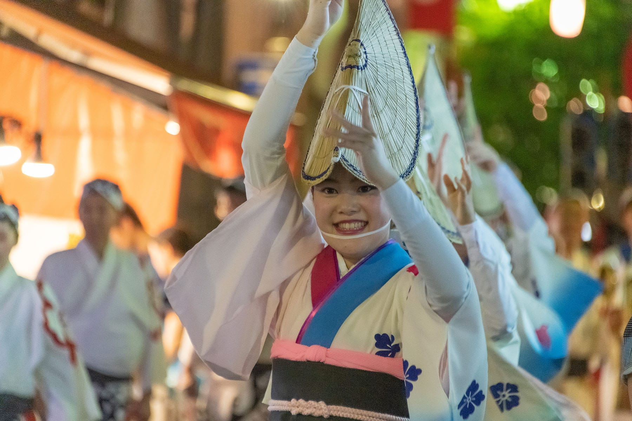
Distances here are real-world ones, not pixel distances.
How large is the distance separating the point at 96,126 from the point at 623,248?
4.89 metres

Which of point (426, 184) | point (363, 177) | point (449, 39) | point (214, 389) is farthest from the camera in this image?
point (449, 39)

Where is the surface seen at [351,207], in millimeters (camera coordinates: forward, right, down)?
(5047, 112, -11)

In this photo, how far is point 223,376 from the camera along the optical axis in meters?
5.55

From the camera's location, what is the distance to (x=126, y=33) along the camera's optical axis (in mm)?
11992

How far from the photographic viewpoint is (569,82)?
2689cm

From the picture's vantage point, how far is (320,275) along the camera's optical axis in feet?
17.4

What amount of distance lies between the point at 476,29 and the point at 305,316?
2355cm

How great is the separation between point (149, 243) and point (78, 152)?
36.9 inches

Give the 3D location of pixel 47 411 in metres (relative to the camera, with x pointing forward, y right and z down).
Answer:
(7.34, -1.24, 0.93)

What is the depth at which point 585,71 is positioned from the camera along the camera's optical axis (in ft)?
88.0

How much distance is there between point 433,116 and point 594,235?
1188 cm

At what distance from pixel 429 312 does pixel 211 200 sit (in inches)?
556

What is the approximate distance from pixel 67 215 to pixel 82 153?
1.48 m

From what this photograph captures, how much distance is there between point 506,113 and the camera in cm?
2709

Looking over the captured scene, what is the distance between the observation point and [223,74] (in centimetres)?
2095

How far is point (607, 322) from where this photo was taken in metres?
13.0

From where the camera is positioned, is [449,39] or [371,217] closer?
[371,217]

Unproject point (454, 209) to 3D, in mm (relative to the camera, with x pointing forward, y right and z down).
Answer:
(6422, 559, -4)

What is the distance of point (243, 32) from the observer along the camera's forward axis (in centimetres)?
2148

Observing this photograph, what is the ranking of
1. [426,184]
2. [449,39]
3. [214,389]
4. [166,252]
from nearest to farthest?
[426,184] < [214,389] < [166,252] < [449,39]

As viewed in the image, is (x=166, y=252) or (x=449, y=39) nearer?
(x=166, y=252)

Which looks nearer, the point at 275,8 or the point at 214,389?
the point at 214,389
